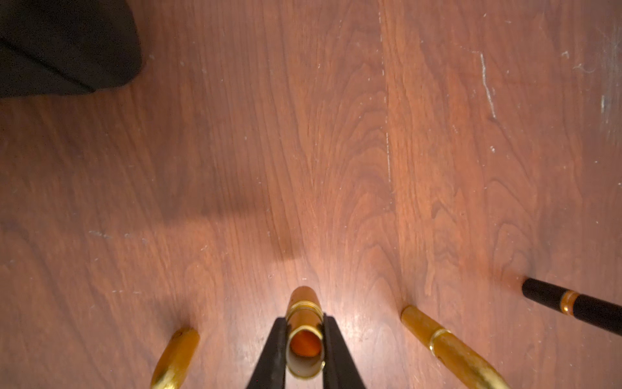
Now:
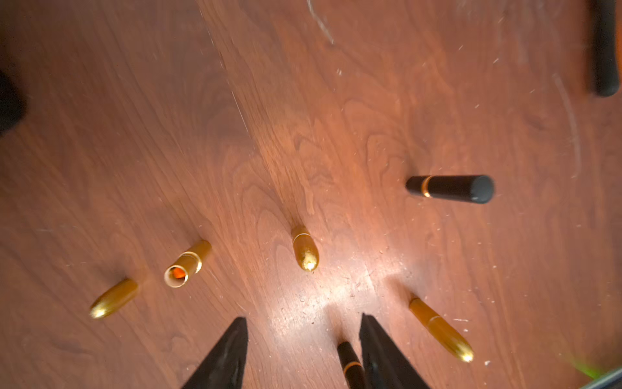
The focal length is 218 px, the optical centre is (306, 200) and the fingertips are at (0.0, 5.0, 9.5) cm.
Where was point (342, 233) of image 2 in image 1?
[452, 324]
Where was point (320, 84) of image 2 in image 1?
[473, 155]
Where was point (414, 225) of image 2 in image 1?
[519, 331]
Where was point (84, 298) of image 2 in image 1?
[119, 344]
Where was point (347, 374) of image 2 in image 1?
out of view
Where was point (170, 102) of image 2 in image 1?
[318, 121]
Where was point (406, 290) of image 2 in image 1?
out of view
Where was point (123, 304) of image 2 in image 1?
[186, 374]
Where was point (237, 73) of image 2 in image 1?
[398, 115]
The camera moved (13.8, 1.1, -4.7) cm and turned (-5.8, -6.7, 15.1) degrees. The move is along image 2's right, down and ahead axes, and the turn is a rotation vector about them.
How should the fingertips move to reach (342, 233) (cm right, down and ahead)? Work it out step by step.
Match in image 1: (452, 324)
Lens distortion: small
Corrected for the turn = (452, 324) rotated by (5.8, 6.7, -15.1) degrees = (511, 260)
Parallax in x = 511 - 342 = 169 px
Pixels from centre = 511 - 306 = 205 px
Depth = (focal length * move right - pixels from centre * move ahead) / parallax = (218 * 13.8 - 205 * (-4.7)) / 169 = (3008.4 - (-963.5)) / 169 = 3971.9 / 169 = 23.5 cm
Right of the camera ~ 3.9 cm
Down from the camera ~ 3.3 cm
From the fingertips = (right, down, depth) - fingertips = (3.9, 3.3, 23.5) - (0.0, 5.0, 9.5) = (3.9, -1.7, 14.0) cm
Between the fingers? no
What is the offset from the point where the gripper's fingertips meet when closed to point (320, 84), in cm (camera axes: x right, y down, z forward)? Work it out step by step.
Match in image 1: (473, 155)
Lens distortion: small
Corrected for the turn = (473, 155) rotated by (5.8, 6.7, -15.1) degrees = (501, 73)
Parallax in x = 501 - 320 = 181 px
Pixels from centre = 501 - 306 = 195 px
Depth = (focal length * move right - pixels from centre * move ahead) / parallax = (218 * 13.8 - 195 * (-4.7)) / 181 = (3008.4 - (-916.5)) / 181 = 3924.9 / 181 = 21.7 cm
Right of the camera ~ 1.5 cm
Down from the camera ~ -10.8 cm
From the fingertips = (right, down, depth) - fingertips = (1.5, -10.8, 21.7) - (0.0, 5.0, 9.5) = (1.5, -15.8, 12.2) cm
Between the fingers? no
